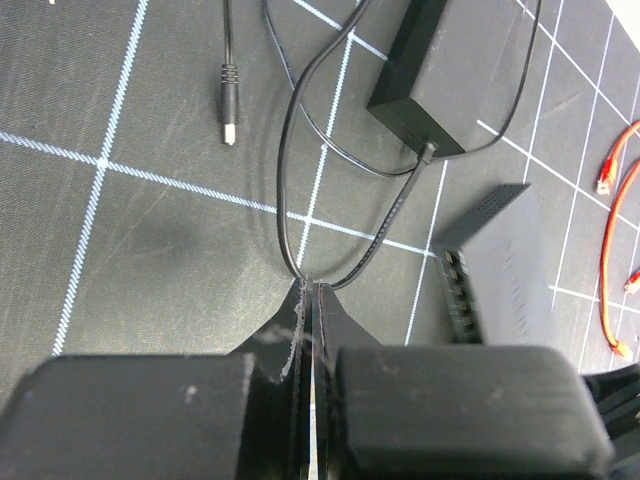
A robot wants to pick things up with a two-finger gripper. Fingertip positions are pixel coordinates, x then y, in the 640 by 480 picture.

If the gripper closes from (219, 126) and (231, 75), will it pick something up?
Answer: No

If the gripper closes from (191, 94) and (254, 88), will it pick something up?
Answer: Yes

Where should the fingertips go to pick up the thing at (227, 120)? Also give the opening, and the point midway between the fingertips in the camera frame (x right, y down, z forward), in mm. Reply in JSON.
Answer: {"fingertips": [[192, 76], [252, 86]], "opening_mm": 29, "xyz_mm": [-45, -75, 182]}

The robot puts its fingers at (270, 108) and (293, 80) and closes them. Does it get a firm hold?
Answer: No

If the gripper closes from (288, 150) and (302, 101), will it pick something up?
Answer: No

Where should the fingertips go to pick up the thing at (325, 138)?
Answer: [[307, 158], [333, 117]]

